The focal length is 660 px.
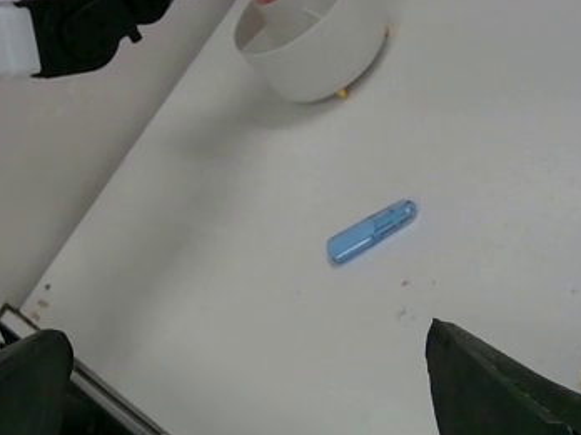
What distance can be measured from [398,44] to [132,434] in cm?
47.7

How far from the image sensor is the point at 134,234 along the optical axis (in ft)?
2.63

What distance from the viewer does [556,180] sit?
50.1 centimetres

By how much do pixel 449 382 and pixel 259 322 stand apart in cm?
47.2

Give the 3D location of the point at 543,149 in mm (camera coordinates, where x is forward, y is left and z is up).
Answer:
(525, -198, 53)

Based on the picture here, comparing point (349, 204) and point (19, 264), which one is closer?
point (349, 204)

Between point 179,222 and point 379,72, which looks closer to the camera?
point 379,72

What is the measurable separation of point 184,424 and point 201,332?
0.09m

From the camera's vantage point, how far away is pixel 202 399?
22.83 inches

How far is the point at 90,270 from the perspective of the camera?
81.1 cm

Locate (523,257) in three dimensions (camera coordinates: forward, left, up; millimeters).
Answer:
(480, -168, -29)

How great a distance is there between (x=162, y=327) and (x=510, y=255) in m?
0.35

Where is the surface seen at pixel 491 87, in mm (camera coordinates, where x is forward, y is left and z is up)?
(595, -178, 115)

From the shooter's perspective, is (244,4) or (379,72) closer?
(379,72)

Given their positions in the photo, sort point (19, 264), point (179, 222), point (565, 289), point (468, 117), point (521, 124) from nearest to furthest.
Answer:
point (565, 289) → point (521, 124) → point (468, 117) → point (179, 222) → point (19, 264)

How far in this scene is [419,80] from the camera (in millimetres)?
655

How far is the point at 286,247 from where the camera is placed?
2.065ft

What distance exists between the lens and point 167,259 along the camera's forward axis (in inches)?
28.73

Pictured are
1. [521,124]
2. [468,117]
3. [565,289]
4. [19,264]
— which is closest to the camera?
[565,289]

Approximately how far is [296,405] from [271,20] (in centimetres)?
38.7

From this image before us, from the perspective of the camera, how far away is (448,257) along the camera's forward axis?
0.52 meters

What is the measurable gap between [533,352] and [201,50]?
70.3 centimetres

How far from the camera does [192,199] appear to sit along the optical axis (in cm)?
76.8
